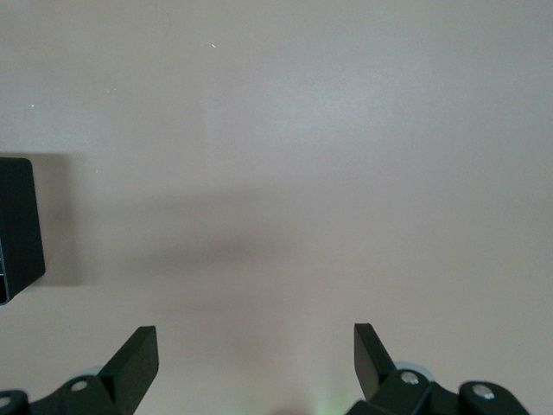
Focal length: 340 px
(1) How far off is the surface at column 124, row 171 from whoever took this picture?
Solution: 59.8cm
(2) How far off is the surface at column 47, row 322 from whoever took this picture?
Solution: 65.3cm
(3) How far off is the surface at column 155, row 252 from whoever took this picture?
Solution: 62.6cm
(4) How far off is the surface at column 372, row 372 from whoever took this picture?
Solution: 12.0cm
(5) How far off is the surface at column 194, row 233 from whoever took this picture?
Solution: 61.9cm
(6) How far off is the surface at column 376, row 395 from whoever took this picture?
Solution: 9.7cm
